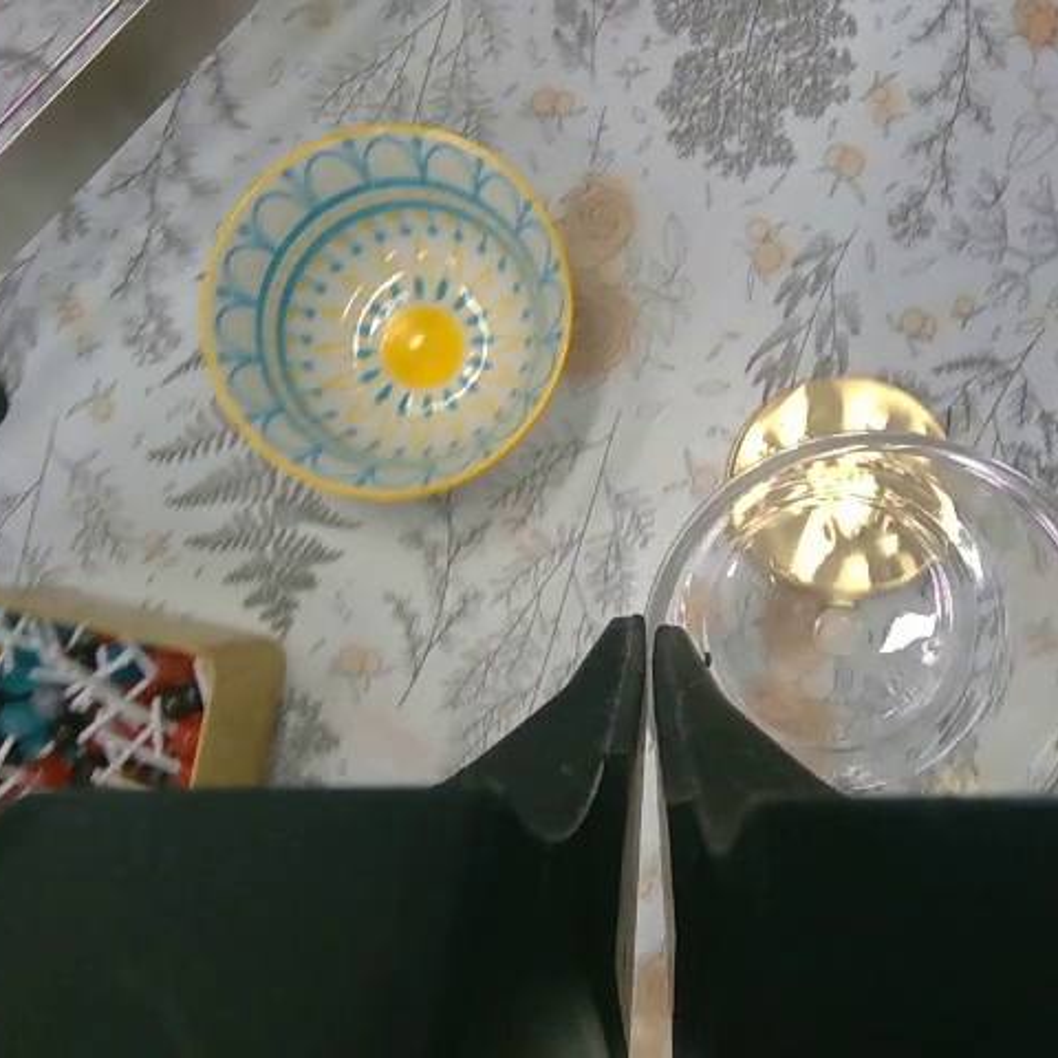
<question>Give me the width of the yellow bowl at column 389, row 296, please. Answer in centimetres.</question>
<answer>Looks like 12.0 centimetres.</answer>
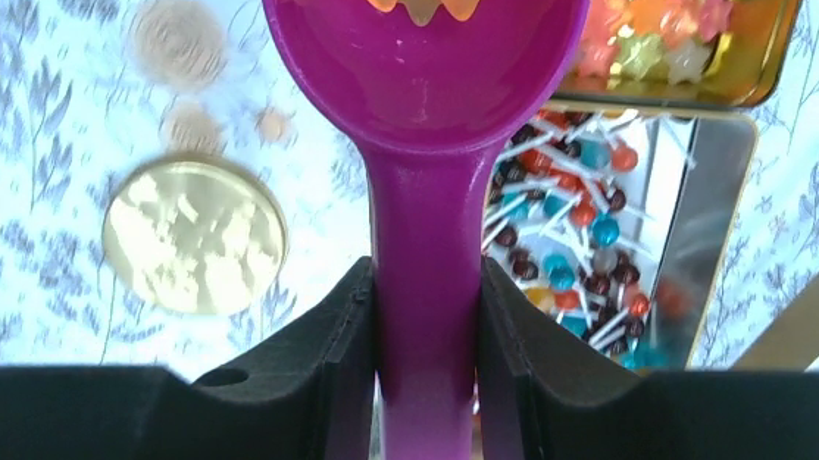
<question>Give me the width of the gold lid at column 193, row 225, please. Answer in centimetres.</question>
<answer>Looks like 8.3 centimetres.</answer>
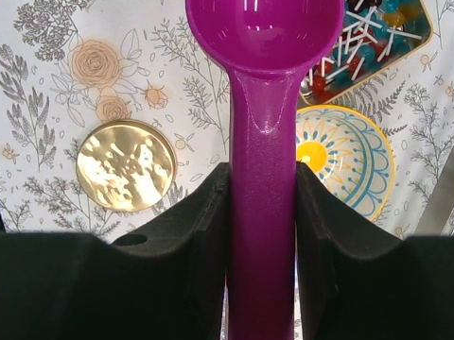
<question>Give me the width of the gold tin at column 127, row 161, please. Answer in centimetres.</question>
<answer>Looks like 8.1 centimetres.</answer>
